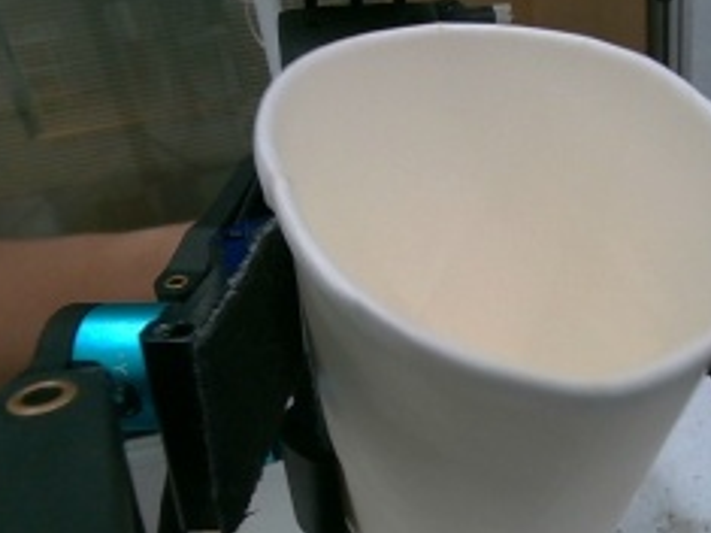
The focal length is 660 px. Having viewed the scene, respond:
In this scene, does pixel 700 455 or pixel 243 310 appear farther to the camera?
pixel 700 455

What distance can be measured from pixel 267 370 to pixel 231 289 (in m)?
0.013

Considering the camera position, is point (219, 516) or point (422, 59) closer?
point (219, 516)

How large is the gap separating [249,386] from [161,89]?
1774 mm

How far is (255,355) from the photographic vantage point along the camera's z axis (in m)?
0.087

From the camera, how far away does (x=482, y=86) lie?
0.381 feet

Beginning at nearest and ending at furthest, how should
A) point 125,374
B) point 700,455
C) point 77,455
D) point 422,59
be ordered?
point 77,455
point 125,374
point 422,59
point 700,455

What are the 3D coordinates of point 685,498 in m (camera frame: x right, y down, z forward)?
(0.132, 0.093, 0.245)

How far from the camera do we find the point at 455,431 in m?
0.074

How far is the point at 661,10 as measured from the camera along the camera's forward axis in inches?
67.64

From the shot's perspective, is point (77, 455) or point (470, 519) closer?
point (77, 455)

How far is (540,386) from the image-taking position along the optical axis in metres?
0.063

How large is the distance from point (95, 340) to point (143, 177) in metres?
1.788

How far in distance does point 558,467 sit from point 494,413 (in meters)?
0.014

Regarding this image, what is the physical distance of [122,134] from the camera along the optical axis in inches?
68.63

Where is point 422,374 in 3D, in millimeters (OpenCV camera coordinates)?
(7, 12, 70)

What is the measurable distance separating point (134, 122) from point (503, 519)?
70.55 inches

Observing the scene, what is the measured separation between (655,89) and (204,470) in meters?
0.085

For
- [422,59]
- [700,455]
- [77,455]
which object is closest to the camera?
[77,455]

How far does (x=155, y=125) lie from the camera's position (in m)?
1.761

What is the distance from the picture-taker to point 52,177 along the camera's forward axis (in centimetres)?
171.6

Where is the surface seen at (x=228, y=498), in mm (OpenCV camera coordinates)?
(-16, 29, 84)

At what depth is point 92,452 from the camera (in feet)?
0.217
